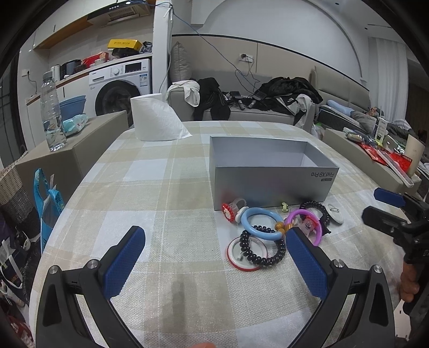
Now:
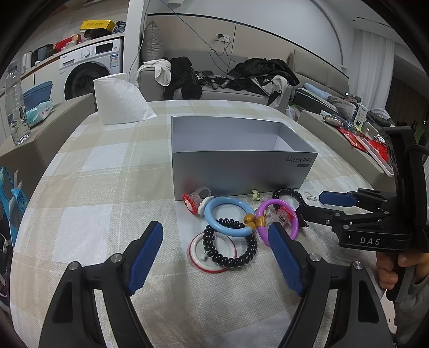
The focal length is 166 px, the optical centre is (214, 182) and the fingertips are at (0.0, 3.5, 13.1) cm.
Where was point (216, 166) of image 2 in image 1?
[253, 180]
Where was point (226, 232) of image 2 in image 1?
[260, 235]
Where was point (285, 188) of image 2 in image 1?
[311, 201]
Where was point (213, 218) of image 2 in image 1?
[249, 224]
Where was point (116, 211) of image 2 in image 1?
[159, 217]
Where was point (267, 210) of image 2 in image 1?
[294, 219]
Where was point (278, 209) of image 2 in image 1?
[304, 218]
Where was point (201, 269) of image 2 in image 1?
[236, 268]
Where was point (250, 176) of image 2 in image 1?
[280, 189]
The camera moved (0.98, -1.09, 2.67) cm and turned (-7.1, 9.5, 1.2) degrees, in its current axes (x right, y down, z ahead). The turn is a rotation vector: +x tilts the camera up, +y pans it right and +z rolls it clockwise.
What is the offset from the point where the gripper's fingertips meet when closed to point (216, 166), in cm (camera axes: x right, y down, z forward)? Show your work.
Match in image 1: (253, 180)
Lens distortion: small
With the camera's turn undone = (253, 180) rotated by (7.1, -9.5, -1.2) degrees = (225, 159)
Disparity in x = 225 - 216 = 9 px, too small to triangulate
Estimated depth ≈ 16.5 cm
Right of the camera = (x - centre x) · depth / focal length = (216 - 214) · 16.5 / 166 = 0.2 cm
Down from the camera = (y - centre y) · depth / focal length = (166 - 182) · 16.5 / 166 = -1.6 cm
Offset = (right, down, depth) - fingertips = (0.2, -1.6, 16.5) - (0.0, 3.5, 13.1) = (0.2, -5.1, 3.4) cm
Would closing now pinch that exact spot? no
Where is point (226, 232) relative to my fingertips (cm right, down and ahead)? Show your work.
Match in image 1: (260, 235)
Lens distortion: too large to triangulate
Estimated depth ≈ 13.8 cm
Right of the camera ≈ 1.1 cm
Down from the camera ≈ 4.3 cm
Offset = (right, down, depth) - fingertips = (1.1, 4.3, 13.8) - (0.0, 3.5, 13.1) = (1.1, 0.8, 0.7) cm
Would closing now pinch that exact spot? yes
